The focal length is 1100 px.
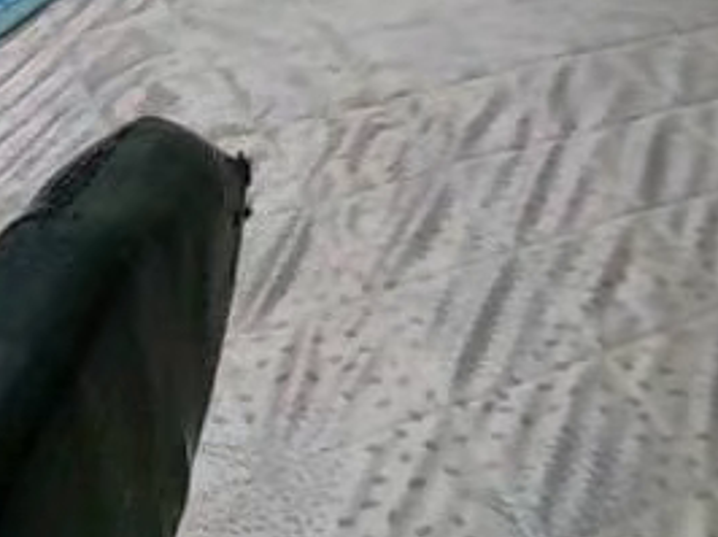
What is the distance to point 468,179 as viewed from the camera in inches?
29.31

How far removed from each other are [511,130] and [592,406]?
0.830 feet

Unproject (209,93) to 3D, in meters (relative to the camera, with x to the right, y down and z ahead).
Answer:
(-0.110, -0.131, 0.834)

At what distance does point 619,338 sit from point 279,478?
20.6 cm

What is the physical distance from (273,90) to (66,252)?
770mm

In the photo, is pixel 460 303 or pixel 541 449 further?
pixel 460 303

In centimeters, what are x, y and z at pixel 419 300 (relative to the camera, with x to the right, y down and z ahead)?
(3.7, 1.9, 66.1)

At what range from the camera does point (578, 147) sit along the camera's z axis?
76.7cm

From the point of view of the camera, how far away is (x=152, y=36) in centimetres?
89.7

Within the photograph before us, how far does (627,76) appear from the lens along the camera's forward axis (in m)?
0.83

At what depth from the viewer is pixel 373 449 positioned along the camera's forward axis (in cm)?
58.4

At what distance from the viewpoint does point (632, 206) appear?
71.7 centimetres

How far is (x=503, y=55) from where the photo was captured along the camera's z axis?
2.817 ft

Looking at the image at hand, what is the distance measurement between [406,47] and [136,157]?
80.2cm

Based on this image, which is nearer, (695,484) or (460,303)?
(695,484)

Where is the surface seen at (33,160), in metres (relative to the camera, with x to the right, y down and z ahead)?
(-0.218, -0.075, 0.781)

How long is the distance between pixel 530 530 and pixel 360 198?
10.57 inches

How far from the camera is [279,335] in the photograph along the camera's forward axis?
25.47 inches

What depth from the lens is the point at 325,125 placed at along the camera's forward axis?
2.615 feet

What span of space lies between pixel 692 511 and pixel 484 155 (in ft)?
0.99
